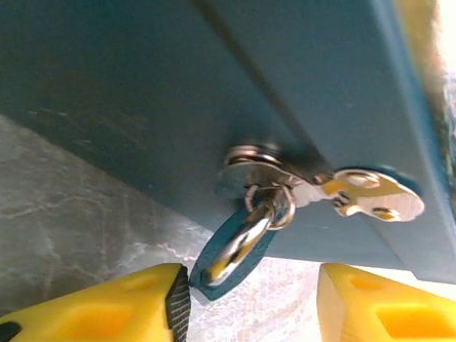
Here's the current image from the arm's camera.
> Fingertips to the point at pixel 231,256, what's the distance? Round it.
approx 2 cm
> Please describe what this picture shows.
A yellow two-fingered gripper is positioned near a dark teal, box-like object with a silvery key in its lock and a metal ring and teal tag hanging from the key.
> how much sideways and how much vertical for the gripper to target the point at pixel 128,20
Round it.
Move 1 cm left and 6 cm up.
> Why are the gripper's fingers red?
The gripper's fingers are not red; they are yellow.
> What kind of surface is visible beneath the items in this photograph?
A grey, marbled surface.
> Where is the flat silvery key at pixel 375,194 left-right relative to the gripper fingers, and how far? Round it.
Best guess: 2 cm right.
